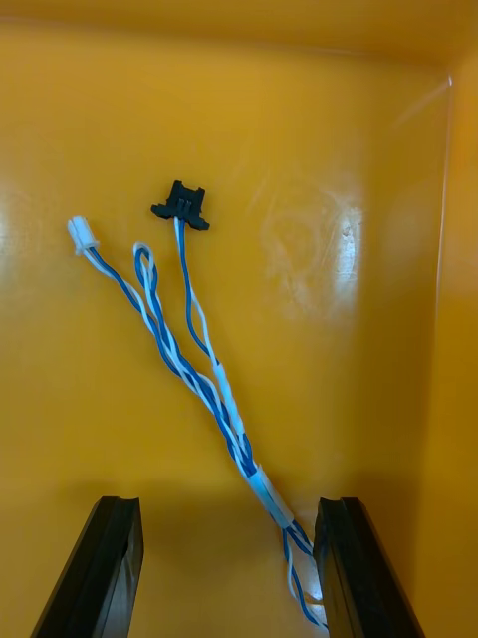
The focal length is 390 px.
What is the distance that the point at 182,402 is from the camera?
0.112 metres

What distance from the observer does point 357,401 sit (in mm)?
119

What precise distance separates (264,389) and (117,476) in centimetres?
4.9

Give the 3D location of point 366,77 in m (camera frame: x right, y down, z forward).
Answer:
(0.039, -0.070, 0.112)

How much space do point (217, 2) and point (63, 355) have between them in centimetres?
9.9

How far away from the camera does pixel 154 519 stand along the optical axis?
0.372 ft

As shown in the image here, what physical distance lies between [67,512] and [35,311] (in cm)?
5.7

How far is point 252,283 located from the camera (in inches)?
4.42

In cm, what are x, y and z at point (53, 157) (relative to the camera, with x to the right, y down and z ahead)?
(-4.7, -4.3, 10.3)

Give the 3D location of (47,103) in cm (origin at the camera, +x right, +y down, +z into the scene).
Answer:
(-4.8, -5.7, 10.2)

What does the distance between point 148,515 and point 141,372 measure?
4.2 cm

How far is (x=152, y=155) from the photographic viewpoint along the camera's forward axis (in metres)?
0.106

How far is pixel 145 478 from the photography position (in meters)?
0.112

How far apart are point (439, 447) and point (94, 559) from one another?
100 millimetres

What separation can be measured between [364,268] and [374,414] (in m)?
0.044

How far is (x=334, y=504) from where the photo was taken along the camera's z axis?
10.1cm

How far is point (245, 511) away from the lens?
0.382 feet

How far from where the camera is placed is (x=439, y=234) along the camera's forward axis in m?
0.119
